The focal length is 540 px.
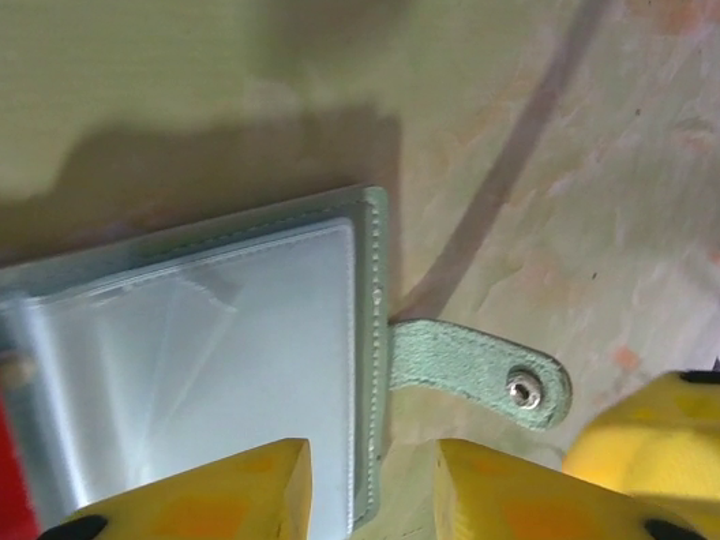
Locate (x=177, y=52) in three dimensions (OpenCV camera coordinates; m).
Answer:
(-0.030, -0.036, 0.088)

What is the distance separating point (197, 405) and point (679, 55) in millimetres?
244

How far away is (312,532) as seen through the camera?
0.142m

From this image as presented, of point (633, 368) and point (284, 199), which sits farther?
point (633, 368)

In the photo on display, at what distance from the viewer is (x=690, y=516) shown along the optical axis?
3.47 inches

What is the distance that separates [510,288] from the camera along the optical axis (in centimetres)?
19.1

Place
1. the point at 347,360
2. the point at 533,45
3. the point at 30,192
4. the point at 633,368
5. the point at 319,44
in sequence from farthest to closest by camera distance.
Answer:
the point at 633,368
the point at 533,45
the point at 347,360
the point at 319,44
the point at 30,192

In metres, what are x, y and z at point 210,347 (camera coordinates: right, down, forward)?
(-0.028, 0.015, 0.102)

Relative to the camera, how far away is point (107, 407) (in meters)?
0.091

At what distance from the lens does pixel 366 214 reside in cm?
12.7

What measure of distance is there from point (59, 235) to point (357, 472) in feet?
0.344

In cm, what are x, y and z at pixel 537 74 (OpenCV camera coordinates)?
(5.4, -5.9, 16.0)

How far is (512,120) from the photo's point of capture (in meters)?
0.159

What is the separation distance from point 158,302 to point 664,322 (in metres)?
0.352

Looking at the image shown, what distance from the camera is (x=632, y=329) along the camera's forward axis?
30.6cm

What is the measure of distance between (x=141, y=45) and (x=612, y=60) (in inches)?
6.66

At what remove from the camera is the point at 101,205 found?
8.7cm

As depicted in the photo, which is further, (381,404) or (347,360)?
(381,404)

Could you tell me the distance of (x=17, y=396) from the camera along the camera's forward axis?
0.081 meters

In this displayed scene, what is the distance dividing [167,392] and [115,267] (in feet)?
0.081

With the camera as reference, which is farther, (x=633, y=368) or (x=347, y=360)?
(x=633, y=368)

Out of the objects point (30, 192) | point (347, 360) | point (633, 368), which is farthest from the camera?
point (633, 368)

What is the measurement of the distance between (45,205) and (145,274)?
0.018 metres
